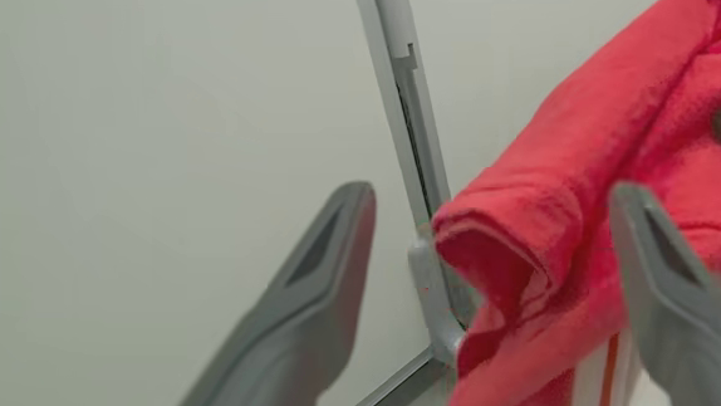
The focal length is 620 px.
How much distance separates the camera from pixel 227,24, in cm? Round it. About 67 cm.
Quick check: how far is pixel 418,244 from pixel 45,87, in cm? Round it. About 46 cm.
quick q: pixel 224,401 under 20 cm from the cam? Yep.
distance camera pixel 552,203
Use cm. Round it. About 13 cm.
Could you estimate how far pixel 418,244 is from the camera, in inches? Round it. About 34 in.
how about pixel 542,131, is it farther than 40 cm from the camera Nope.
